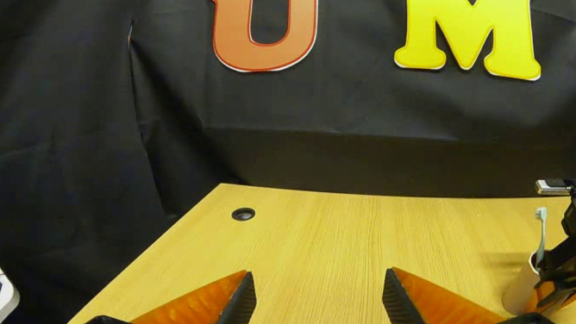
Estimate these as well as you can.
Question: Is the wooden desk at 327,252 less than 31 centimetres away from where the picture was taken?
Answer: no

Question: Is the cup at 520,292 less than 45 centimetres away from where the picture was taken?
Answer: yes

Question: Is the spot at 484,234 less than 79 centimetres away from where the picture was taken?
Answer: yes

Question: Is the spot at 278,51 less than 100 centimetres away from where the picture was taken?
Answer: yes

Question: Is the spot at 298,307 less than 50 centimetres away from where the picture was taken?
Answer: yes

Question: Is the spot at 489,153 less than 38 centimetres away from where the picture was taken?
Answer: no

